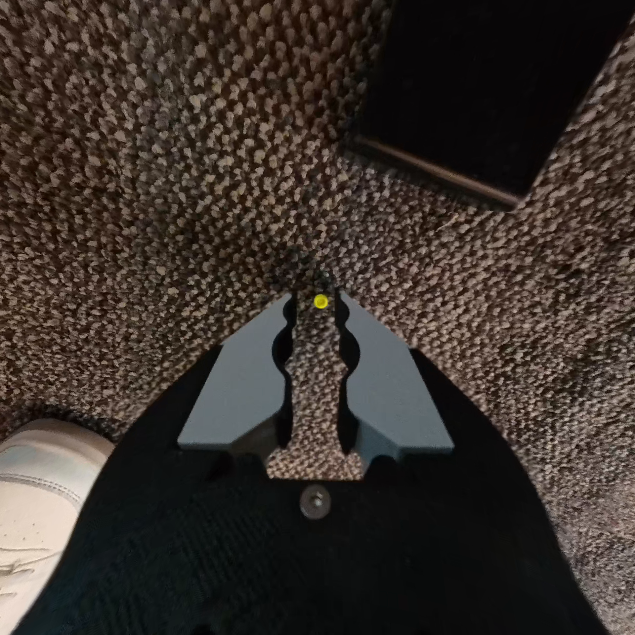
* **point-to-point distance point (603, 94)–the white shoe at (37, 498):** 37.4 cm
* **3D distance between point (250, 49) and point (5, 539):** 31.4 cm
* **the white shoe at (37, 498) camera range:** 16.8 cm
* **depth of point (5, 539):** 17.1 cm
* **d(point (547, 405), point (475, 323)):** 9.2 cm
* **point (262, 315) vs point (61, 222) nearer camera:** Point (262, 315)
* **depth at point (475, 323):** 16.4 cm
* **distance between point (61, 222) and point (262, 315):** 12.6 cm
